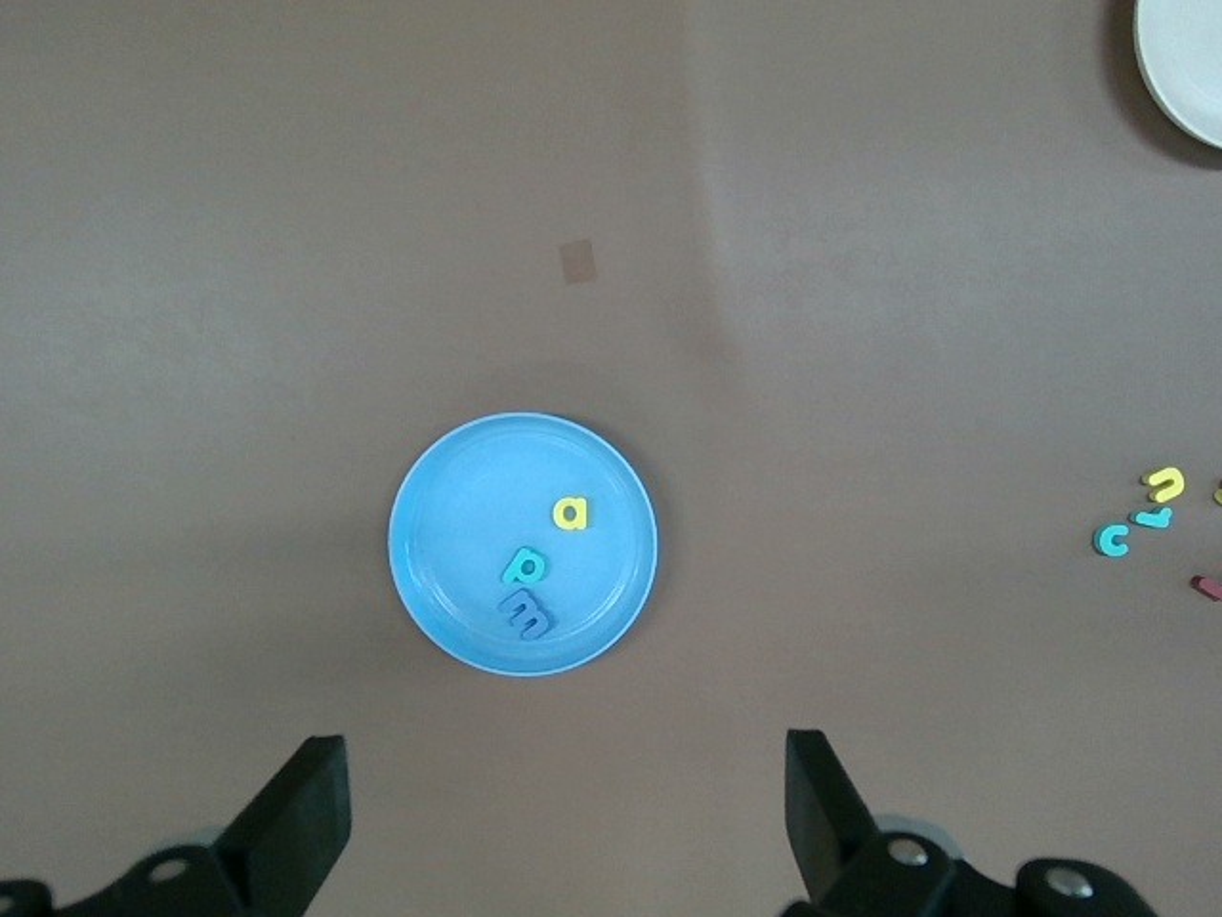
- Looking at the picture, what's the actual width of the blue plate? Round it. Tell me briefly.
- Around 0.20 metres across.
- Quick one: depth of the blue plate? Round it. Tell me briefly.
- Around 0.56 metres.
